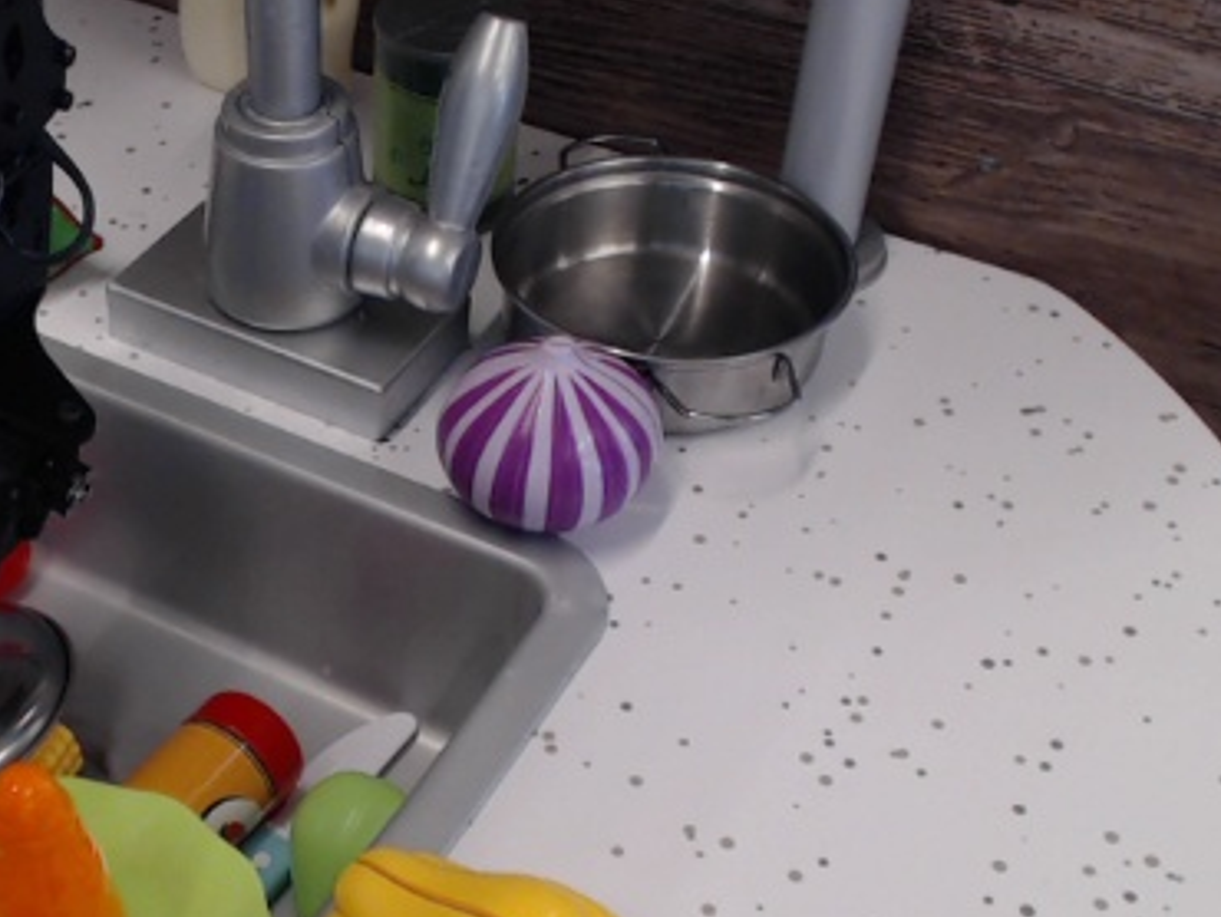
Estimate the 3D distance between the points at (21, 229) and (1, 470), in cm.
5.6
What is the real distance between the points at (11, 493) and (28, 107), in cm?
9.4
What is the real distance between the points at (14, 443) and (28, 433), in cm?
0.4
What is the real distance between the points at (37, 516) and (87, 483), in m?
0.036
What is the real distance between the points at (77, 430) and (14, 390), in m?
0.019
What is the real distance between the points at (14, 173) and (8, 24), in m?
0.052
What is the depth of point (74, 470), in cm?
47.9
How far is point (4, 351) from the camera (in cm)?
47.7
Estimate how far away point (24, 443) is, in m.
0.474
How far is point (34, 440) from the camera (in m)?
0.475
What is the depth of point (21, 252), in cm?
47.4
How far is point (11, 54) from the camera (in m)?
0.419
